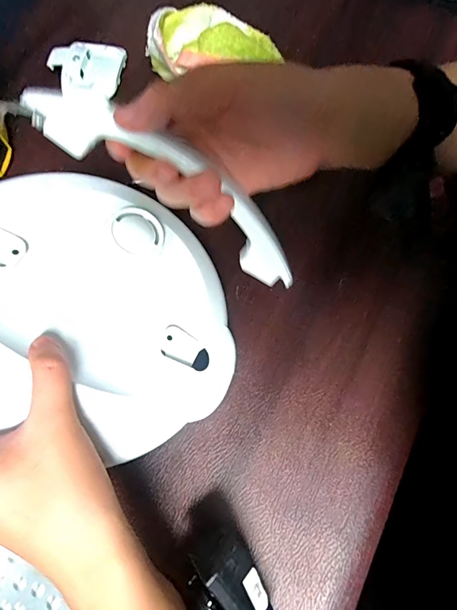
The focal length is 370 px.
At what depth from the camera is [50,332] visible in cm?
23.2

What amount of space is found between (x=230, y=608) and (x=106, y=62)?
0.511 meters

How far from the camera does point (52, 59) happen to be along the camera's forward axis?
41.5 centimetres

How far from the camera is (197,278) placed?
287 millimetres

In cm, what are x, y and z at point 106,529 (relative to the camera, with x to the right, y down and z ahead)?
(-5.9, 10.9, 18.1)

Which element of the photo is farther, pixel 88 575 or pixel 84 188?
pixel 84 188

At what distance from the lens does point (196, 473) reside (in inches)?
11.06

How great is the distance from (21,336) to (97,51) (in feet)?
1.229

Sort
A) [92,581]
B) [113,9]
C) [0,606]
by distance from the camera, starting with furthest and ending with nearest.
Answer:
[113,9] > [0,606] > [92,581]

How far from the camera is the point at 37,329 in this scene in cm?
22.7

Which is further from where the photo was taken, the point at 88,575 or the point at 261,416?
the point at 261,416

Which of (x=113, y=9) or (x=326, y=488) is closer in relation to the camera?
(x=326, y=488)

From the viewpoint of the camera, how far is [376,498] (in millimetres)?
272

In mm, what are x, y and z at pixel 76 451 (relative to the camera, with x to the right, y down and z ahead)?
(-78, 75, 191)

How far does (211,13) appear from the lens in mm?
370

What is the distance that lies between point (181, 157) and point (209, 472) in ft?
0.722

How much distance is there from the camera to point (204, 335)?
279mm

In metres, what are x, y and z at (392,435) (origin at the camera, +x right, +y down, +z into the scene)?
(0.126, 0.100, 0.288)

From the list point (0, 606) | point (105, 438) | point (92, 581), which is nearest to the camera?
point (92, 581)

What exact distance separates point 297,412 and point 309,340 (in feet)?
0.196

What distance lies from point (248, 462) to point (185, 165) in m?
0.214

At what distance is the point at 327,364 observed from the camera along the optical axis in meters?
0.307

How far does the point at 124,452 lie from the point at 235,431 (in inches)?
3.62
